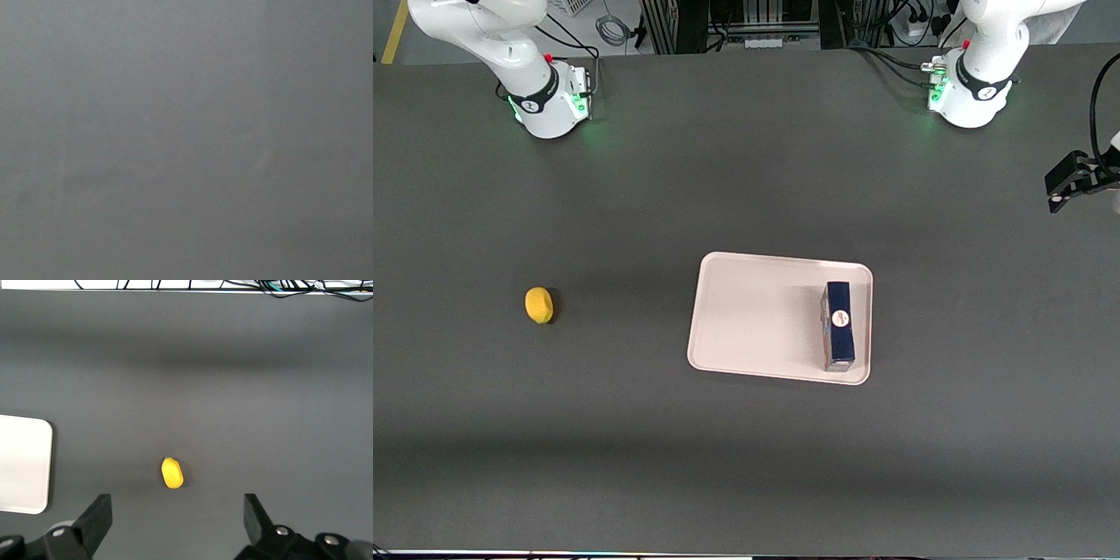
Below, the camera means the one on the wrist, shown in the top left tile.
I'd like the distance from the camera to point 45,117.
~62.1 centimetres
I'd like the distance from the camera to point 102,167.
~61.4 centimetres
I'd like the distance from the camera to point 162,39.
~58.9 centimetres
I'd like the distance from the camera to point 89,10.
~60.1 centimetres
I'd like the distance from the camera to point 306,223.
~57.8 centimetres
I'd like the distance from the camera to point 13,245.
~64.1 centimetres
